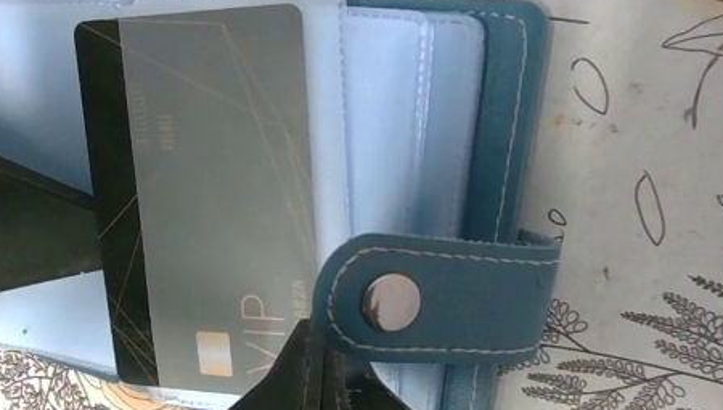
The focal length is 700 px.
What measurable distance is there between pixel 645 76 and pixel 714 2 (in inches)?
0.60

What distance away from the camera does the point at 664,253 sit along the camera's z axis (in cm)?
12.7

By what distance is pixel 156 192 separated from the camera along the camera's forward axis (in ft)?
0.502

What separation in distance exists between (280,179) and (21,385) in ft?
0.409

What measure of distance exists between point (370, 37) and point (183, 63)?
0.132 feet

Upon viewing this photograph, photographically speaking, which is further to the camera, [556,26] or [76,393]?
[76,393]

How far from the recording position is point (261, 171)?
145mm

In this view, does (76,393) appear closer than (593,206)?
No

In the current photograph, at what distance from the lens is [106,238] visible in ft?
0.522

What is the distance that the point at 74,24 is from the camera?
0.157m

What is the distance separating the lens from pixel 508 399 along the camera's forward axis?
0.143 metres

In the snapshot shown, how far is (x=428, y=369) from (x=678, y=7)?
0.256 ft

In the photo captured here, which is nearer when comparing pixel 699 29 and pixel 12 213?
pixel 699 29

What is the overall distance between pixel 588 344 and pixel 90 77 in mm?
118

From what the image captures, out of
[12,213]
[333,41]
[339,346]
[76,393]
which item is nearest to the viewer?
[339,346]

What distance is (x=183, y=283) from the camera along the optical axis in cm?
15.6

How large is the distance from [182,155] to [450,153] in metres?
0.058

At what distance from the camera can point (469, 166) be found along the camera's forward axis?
0.434ft

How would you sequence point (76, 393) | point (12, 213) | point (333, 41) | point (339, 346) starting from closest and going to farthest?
1. point (339, 346)
2. point (333, 41)
3. point (12, 213)
4. point (76, 393)

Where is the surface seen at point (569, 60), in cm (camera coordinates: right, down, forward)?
(3.8, -2.6, 13.0)

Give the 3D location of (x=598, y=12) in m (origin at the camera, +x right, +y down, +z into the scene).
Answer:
(0.042, -0.034, 0.127)

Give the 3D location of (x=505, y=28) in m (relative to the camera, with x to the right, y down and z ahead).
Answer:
(0.025, -0.031, 0.127)

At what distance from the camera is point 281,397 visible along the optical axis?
0.323 ft
